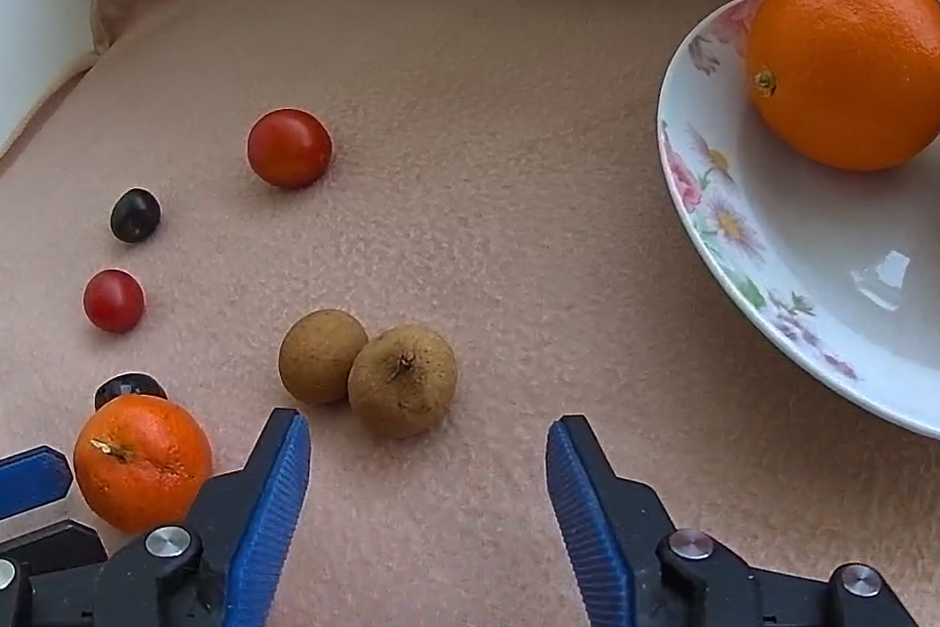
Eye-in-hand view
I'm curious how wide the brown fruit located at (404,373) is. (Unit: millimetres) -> Approximately 29 millimetres
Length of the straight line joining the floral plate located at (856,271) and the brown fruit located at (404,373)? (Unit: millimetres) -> Approximately 126 millimetres
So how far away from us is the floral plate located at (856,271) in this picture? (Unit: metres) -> Approximately 0.134 metres
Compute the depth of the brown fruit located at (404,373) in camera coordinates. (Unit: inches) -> Approximately 5.6 inches
